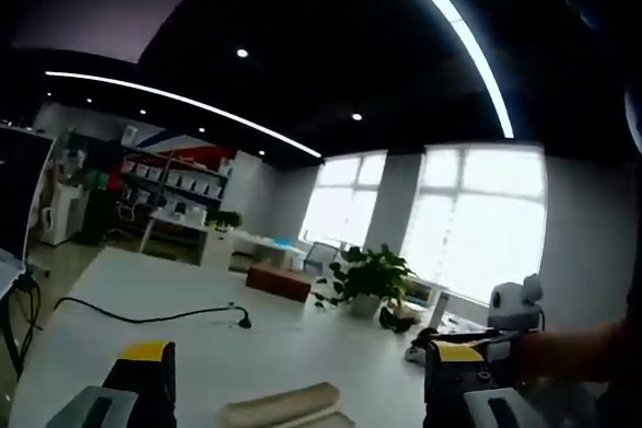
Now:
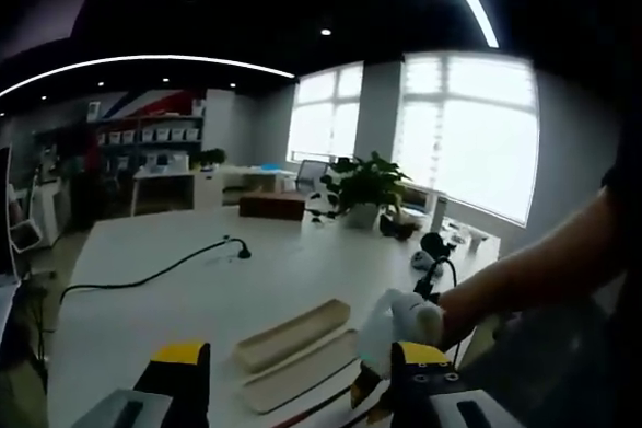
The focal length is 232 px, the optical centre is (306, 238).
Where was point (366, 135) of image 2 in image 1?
[380, 225]
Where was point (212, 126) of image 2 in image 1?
[235, 188]
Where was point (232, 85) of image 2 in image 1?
[261, 153]
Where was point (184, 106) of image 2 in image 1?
[212, 162]
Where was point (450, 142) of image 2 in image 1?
[458, 237]
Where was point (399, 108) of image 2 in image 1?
[415, 201]
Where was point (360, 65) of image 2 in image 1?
[383, 154]
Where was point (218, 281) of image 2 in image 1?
[215, 343]
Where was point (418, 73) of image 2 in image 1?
[436, 166]
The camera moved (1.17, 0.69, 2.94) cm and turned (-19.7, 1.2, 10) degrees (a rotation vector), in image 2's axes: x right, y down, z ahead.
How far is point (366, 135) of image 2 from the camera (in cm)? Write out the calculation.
Same point in image 1: (380, 225)
Lens distortion: too large to triangulate
Estimated depth ≈ 294.9 cm
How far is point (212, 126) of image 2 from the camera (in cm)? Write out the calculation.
Same point in image 1: (235, 188)
Lens distortion: too large to triangulate
Estimated depth ≈ 489.9 cm
